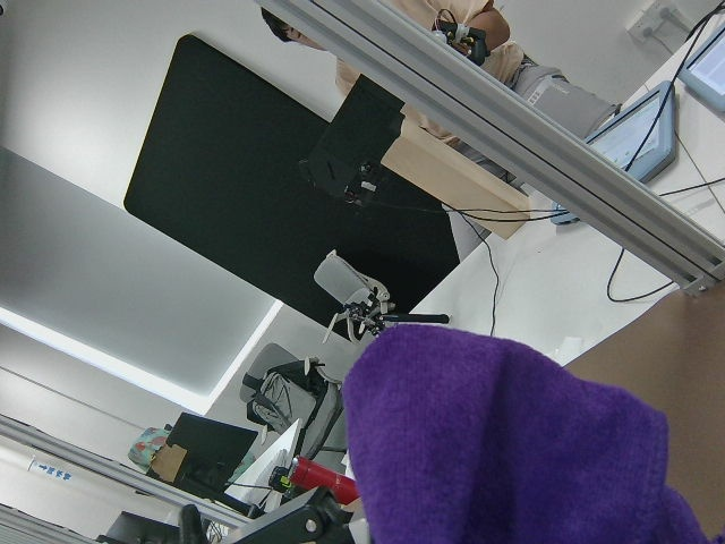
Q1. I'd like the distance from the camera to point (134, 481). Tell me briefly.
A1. That's 1.27 m.

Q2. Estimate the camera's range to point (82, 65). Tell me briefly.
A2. Point (82, 65) sits about 2.63 m away.

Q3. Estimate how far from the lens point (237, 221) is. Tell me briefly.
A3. 3.00 m from the camera.

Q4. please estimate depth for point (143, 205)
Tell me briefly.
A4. I'd say 3.07 m.

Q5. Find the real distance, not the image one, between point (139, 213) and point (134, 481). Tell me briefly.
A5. My estimate is 2.16 m.

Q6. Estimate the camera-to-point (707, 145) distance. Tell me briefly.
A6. Depth: 0.89 m.

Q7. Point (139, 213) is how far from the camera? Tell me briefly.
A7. Its depth is about 3.11 m.

